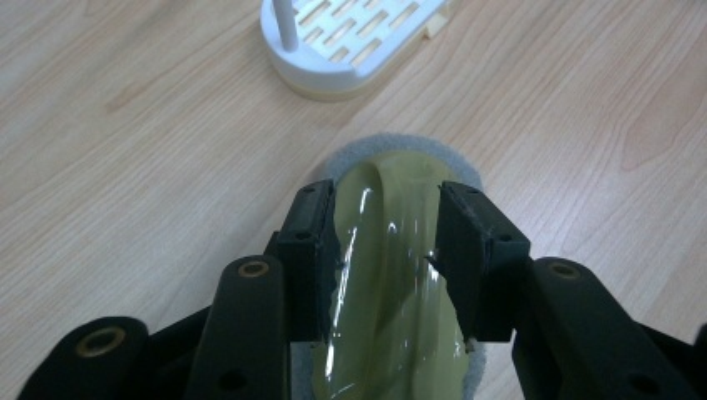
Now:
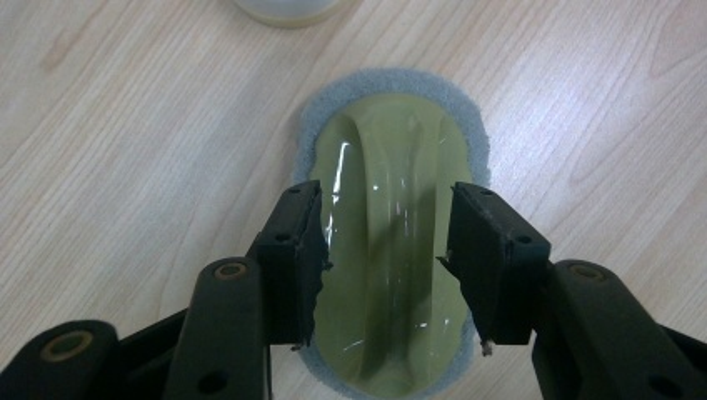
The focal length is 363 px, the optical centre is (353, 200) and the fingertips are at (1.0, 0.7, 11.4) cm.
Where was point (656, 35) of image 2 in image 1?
[622, 139]
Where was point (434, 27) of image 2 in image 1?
[442, 112]
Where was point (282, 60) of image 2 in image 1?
[312, 125]
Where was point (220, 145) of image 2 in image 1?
[246, 188]
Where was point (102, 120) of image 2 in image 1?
[145, 155]
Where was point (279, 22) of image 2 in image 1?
[314, 94]
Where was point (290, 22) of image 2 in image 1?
[323, 95]
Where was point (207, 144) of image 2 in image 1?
[234, 185]
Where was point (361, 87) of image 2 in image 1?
[380, 146]
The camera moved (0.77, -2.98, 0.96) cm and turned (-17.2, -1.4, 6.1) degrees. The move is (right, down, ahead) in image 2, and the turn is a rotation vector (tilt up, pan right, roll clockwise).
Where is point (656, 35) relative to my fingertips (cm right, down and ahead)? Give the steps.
Match in image 1: (622, 139)
Lens distortion: small
With the camera's turn undone = (622, 139) rotated by (17.2, 1.4, -6.1) degrees = (654, -20)
Parallax in y = -20 - 35 = -55 px
Pixels from centre = -20 - 200 = -220 px
Depth = (focal length × move down - pixels from centre × move ahead) / parallax = (363 × (-2.98) - (-220) × 0.96) / (-55) = (-1081.74 - (-211.2)) / (-55) = -870.54 / (-55) = 15.8 cm
Right of the camera = (x - centre x) × depth / focal length = (656 - 353) × 15.8 / 363 = 13.2 cm
Down from the camera = (y - centre y) × depth / focal length = (35 - 200) × 15.8 / 363 = -7.2 cm
Offset = (right, down, depth) - fingertips = (13.2, -7.2, 15.8) - (1.0, 0.7, 11.4) = (12.2, -7.9, 4.4) cm
Between the fingers? no
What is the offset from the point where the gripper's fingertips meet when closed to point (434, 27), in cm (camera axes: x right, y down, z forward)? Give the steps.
Match in image 1: (442, 112)
Lens distortion: small
With the camera's turn undone = (442, 112) rotated by (17.2, 1.4, -6.1) degrees = (447, -29)
Parallax in y = -29 - 27 = -56 px
Pixels from centre = -29 - 200 = -229 px
Depth = (focal length × move down - pixels from centre × move ahead) / parallax = (363 × (-2.98) - (-229) × 0.96) / (-56) = (-1081.74 - (-219.84)) / (-56) = -861.9 / (-56) = 15.4 cm
Right of the camera = (x - centre x) × depth / focal length = (434 - 353) × 15.4 / 363 = 3.4 cm
Down from the camera = (y - centre y) × depth / focal length = (27 - 200) × 15.4 / 363 = -7.3 cm
Offset = (right, down, depth) - fingertips = (3.4, -7.3, 15.4) - (1.0, 0.7, 11.4) = (2.4, -8.0, 4.0) cm
Between the fingers? no
